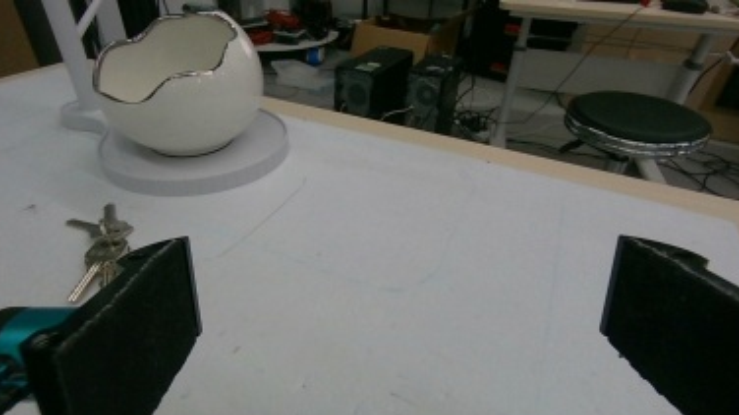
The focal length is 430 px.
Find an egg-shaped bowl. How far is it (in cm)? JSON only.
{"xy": [177, 79], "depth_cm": 30.2}
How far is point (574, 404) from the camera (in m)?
0.207
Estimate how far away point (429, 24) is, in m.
2.597
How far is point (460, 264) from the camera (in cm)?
28.6
